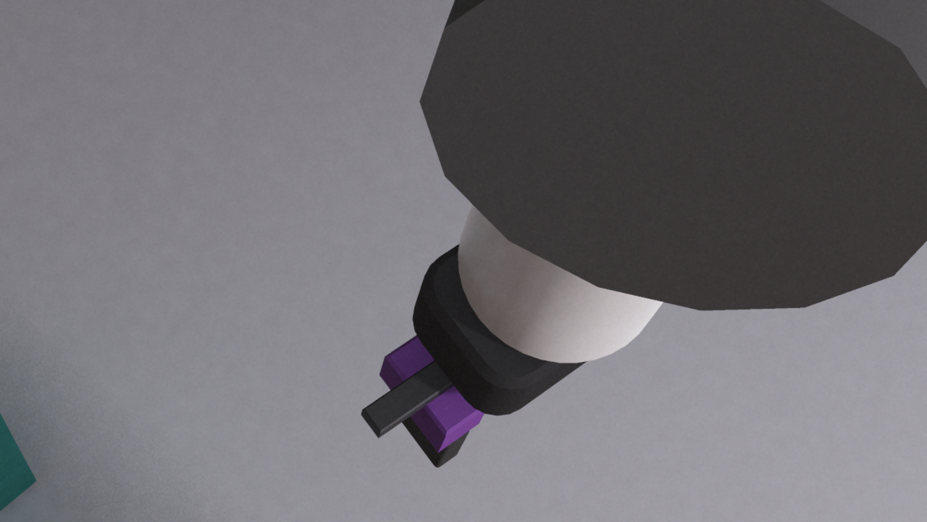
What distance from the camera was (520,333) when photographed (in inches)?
14.98

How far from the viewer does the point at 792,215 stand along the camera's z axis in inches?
9.73

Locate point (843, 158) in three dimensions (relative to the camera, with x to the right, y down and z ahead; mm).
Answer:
(59, -16, 232)

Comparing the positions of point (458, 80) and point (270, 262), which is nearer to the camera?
point (458, 80)

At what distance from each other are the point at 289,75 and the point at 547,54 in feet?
6.01

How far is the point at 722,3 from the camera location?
21.3cm

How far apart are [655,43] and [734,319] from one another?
1.62 m

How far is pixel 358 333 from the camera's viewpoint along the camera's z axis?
180.1cm

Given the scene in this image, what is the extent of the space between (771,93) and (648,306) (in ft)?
0.47

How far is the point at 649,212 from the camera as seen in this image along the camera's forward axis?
257mm

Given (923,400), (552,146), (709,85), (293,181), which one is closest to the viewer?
(709,85)

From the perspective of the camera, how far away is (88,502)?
167.7 centimetres

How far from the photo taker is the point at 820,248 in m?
0.25

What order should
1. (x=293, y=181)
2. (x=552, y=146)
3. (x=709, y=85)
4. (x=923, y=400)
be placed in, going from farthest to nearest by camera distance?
(x=293, y=181) → (x=923, y=400) → (x=552, y=146) → (x=709, y=85)

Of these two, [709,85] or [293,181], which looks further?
[293,181]

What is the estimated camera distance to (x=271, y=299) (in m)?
1.83

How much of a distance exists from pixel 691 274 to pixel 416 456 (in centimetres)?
146.0

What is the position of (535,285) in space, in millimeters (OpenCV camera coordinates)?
(17, 6, 352)

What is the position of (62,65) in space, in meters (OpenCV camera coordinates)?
(-0.547, -0.266, 2.042)

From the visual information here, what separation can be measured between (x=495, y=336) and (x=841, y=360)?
1.46m

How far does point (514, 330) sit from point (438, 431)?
55 millimetres

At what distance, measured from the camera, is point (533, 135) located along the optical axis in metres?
0.25

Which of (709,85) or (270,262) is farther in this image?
(270,262)
